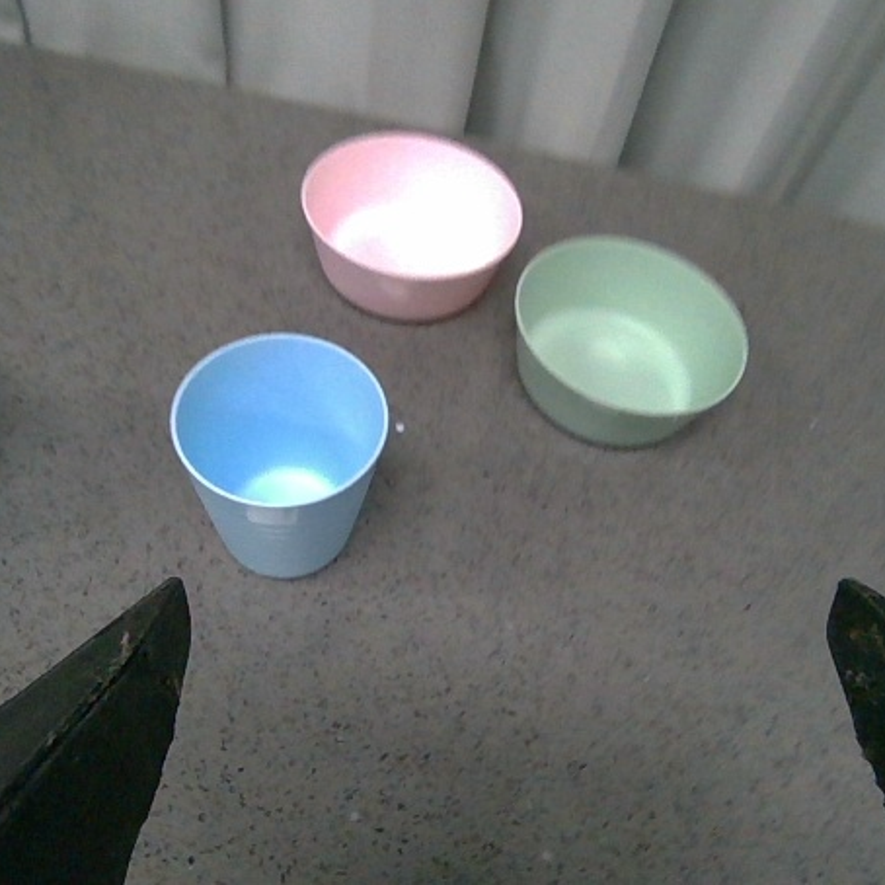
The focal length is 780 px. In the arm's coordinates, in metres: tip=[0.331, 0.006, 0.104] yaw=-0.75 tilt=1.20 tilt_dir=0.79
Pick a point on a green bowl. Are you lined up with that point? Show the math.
Green bowl: at (632, 340)
Going straight down, the gripper lands at: (392, 877)
Gap right in the image ≈ 0.123 m
Gap up in the image ≈ 0.269 m
Image right, in the arm's axes = (cos(yaw), sin(yaw)) = (cos(-0.75), sin(-0.75)) = (0.732, -0.682)
Image up, in the arm's axes = (-sin(yaw), cos(yaw)) = (0.682, 0.732)
Move = gap right · image right + gap up · image up = 0.123 · (0.732, -0.682) + 0.269 · (0.682, 0.732) = (0.273, 0.113) m
Goal = tip + move = (0.331, 0.006) + (0.273, 0.113) = (0.604, 0.119) m
Length of the move = √(0.273² + 0.113²) = 0.295 m
Lined up (within 0.02 m)? 0.295 ≥ 0.02, so no
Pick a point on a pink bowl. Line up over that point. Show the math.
Pink bowl: at (412, 213)
Going straight down, the gripper lands at: (392, 877)
Gap right in the image ≈ -0.005 m (measured in the arm's xy plane; from this camera angle, the point appears right of the landing spot)
Gap up in the image ≈ 0.355 m
Image right, in the arm's axes = (cos(yaw), sin(yaw)) = (cos(-0.75), sin(-0.75)) = (0.732, -0.682)
Image up, in the arm's axes = (-sin(yaw), cos(yaw)) = (0.682, 0.732)
Move = gap right · image right + gap up · image up = -0.005 · (0.732, -0.682) + 0.355 · (0.682, 0.732) = (0.238, 0.263) m
Goal = tip + move = (0.331, 0.006) + (0.238, 0.263) = (0.569, 0.269) m
Length of the move = √(0.238² + 0.263²) = 0.355 m
Lined up already (within 0.02 m)? 0.355 ≥ 0.02, so no
